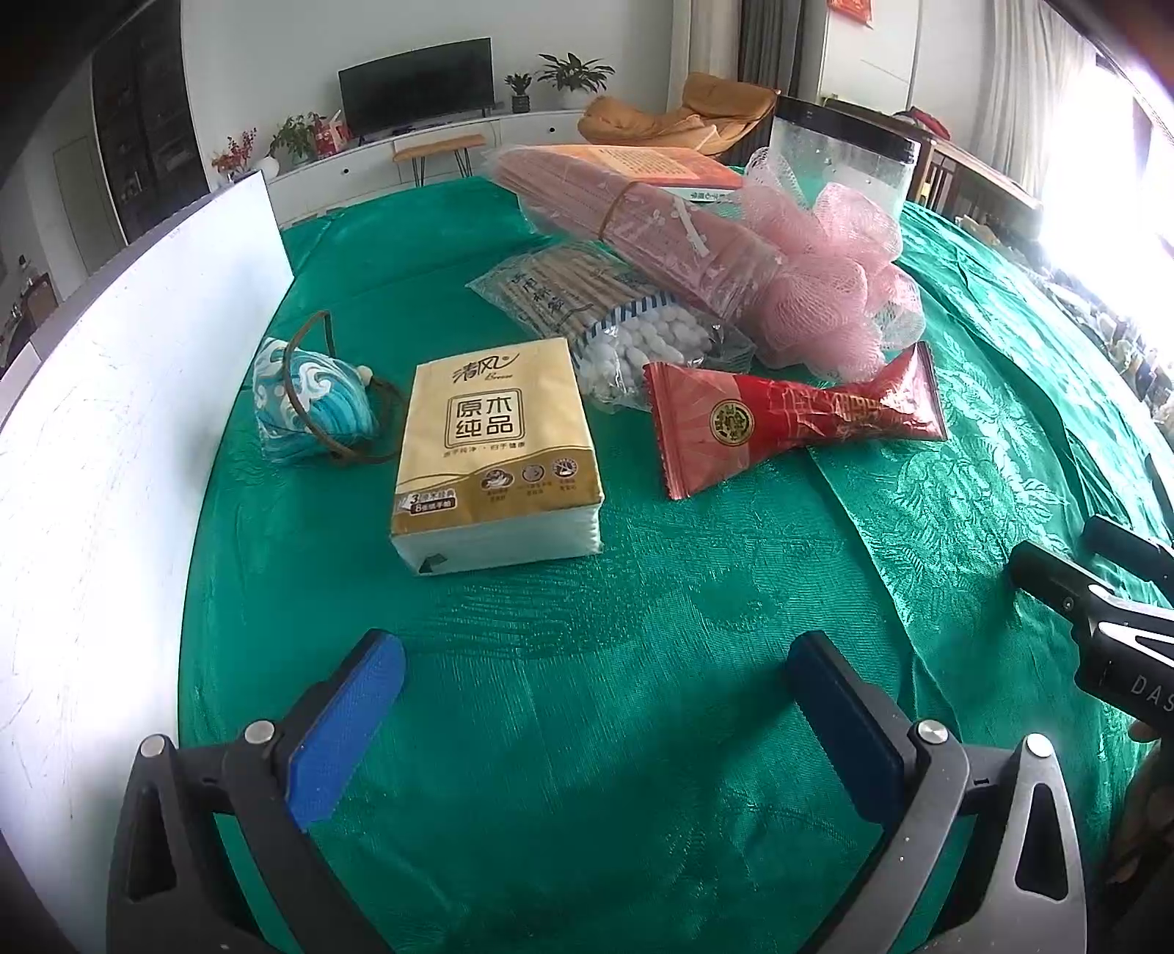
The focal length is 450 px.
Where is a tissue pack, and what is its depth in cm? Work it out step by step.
Position in the image: (496, 456)
Edges: (398, 468), (594, 444)
Apparent span = √((594 − 398)² + (468 − 444)²) = 197 px
Physical span ≈ 5.4 cm
Depth = focal length × physical span / apparent span = 450 × 5.4 / 197 = 12.3 cm
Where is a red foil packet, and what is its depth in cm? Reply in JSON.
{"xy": [793, 419], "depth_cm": 13.1}
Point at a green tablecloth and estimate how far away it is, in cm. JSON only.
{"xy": [661, 734], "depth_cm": 9.9}
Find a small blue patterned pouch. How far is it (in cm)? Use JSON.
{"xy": [312, 401], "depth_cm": 12.8}
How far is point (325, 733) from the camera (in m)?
0.067
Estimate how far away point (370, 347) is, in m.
0.193
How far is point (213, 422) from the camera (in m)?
0.154
